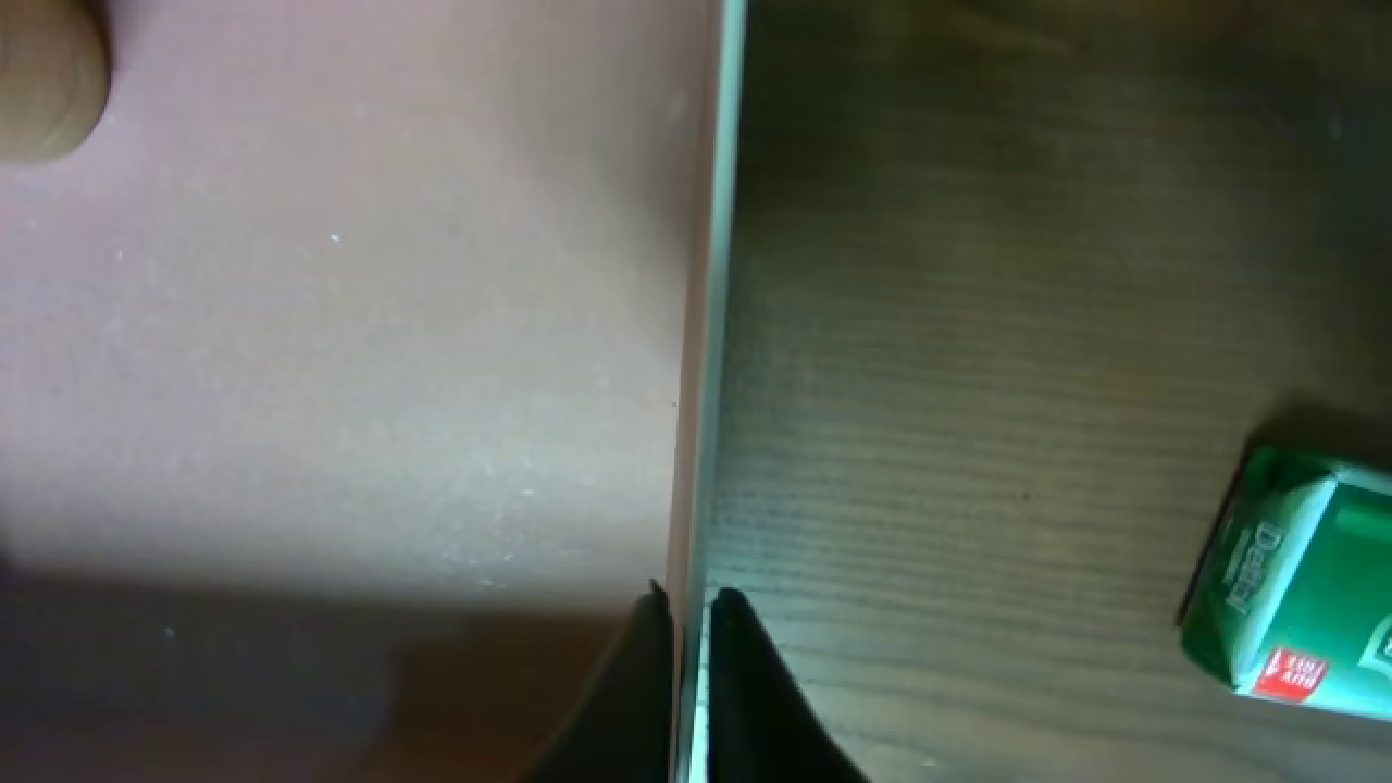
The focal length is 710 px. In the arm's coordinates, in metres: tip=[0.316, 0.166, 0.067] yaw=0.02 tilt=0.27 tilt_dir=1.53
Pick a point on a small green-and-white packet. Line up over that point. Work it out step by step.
Small green-and-white packet: at (1295, 603)
Going straight down, the gripper lands at: (685, 482)
Offset right in the image ~ 0.134 m
Offset up in the image ~ -0.021 m
Image right, in the arm's axes = (cos(yaw), sin(yaw)) = (cos(0.02), sin(0.02)) = (1.000, 0.020)
Image up, in the arm's axes = (-sin(yaw), cos(yaw)) = (-0.020, 1.000)
Move = offset right * image right + offset up * image up = 0.134 * (1.000, 0.020) + (-0.021) * (-0.020, 1.000) = (0.134, -0.018) m
Target = tip + move = (0.316, 0.166) + (0.134, -0.018) = (0.450, 0.148) m
Distance to move = sqrt(0.134**2 + (-0.018)**2) = 0.135 m
Lined up before the move (within 0.02 m)? 0.135 >= 0.02, so no
